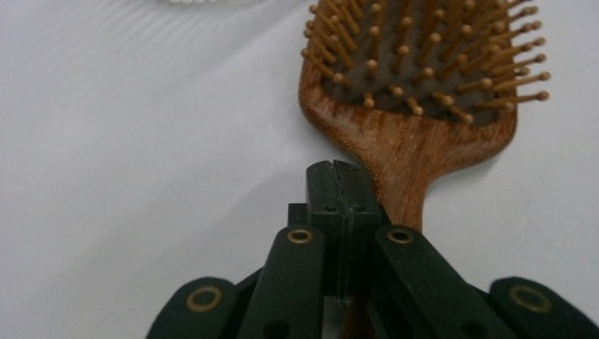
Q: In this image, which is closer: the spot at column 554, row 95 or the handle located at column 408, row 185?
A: The handle located at column 408, row 185
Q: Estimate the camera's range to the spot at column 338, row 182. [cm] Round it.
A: 9 centimetres
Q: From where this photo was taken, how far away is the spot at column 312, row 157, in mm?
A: 122 millimetres
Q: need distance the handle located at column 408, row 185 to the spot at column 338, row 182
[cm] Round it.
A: 2 centimetres
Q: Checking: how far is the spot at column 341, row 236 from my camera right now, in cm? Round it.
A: 8 centimetres
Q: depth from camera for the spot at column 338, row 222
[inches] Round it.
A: 3 inches
